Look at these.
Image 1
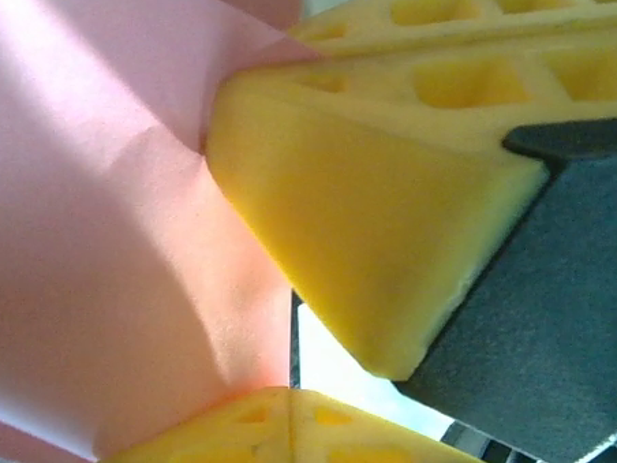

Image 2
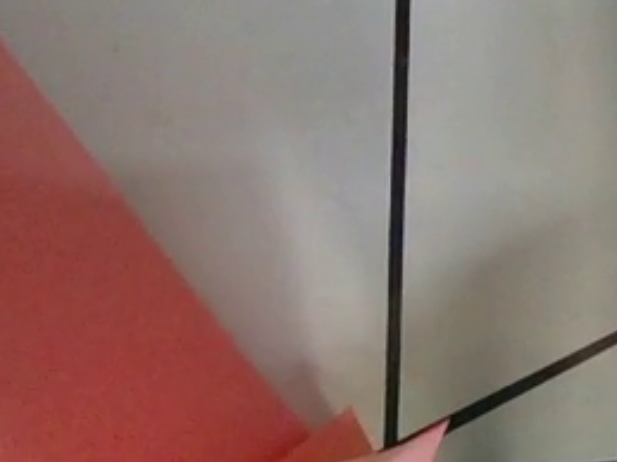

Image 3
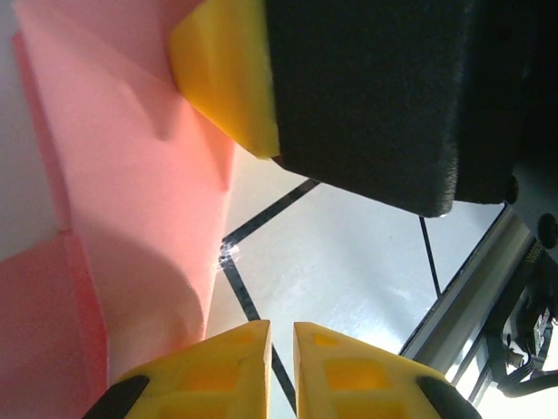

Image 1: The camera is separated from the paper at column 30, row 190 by 2.1 inches.
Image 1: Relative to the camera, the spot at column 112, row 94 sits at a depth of 2.4 inches.
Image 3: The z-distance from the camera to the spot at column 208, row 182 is 3.9 inches.
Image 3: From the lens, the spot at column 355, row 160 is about 2.7 inches away.
